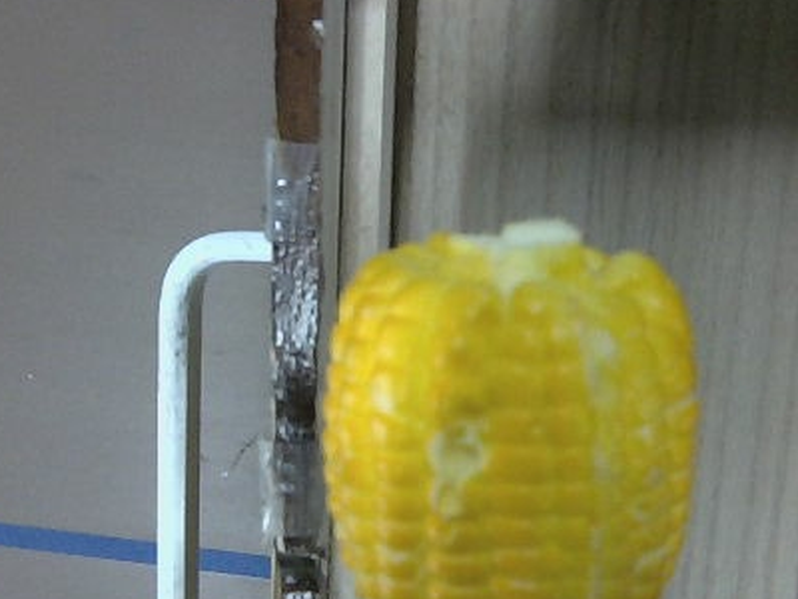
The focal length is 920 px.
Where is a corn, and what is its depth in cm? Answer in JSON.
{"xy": [509, 434], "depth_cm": 10.4}
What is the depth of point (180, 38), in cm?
36.3
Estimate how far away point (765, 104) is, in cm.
24.2
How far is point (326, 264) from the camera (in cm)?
19.2
